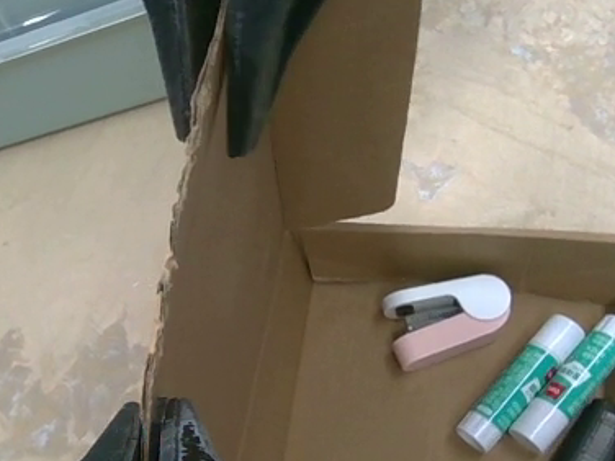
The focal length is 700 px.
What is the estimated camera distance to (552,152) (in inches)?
18.41

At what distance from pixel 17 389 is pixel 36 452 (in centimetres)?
5.0

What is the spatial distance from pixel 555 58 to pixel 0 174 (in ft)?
1.404

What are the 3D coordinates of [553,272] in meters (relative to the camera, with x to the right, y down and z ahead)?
(0.127, 0.023, 0.393)

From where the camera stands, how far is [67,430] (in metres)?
0.432

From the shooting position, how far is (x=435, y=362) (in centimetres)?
39.9

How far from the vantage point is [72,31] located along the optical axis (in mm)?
463

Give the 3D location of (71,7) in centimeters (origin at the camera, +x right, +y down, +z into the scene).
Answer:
(-15.8, -14.9, 46.3)

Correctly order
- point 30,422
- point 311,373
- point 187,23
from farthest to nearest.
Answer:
point 30,422
point 311,373
point 187,23

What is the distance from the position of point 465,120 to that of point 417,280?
0.431ft

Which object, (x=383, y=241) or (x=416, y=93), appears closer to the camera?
(x=383, y=241)

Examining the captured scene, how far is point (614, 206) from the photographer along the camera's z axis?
440 mm

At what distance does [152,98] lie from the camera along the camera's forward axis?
55.8 cm

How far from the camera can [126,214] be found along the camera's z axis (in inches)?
20.26

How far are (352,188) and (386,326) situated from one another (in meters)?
0.126

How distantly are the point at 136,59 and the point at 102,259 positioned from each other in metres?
0.147

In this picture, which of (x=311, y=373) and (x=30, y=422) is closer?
(x=311, y=373)

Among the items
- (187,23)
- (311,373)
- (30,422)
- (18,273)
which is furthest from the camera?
(18,273)

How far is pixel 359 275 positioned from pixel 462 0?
24.3cm

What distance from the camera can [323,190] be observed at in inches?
12.34

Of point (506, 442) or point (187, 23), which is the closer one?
point (187, 23)

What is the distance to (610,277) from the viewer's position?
386 mm

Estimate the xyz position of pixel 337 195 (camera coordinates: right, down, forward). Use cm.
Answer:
(1.2, -1.5, 31.7)
